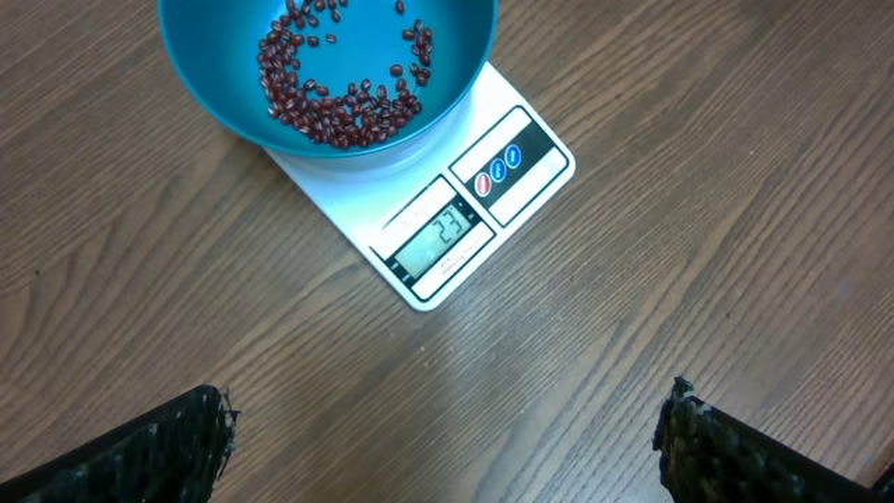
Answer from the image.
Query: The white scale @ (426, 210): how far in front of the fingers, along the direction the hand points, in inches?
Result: It's 8.3 inches.
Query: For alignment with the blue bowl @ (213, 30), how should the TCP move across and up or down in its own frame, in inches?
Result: Go 5.2 inches left and 2.9 inches up.
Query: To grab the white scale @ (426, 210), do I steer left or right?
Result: I'd say left.
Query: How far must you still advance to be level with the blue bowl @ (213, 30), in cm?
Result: 20.9 centimeters more.
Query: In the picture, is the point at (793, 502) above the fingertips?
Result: No.
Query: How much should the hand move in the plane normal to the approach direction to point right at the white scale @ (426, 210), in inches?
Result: You'd move 0.6 inches left and 1.4 inches down.
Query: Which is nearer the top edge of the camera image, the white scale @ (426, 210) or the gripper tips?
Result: The white scale @ (426, 210) is closer to the top edge than the gripper tips.
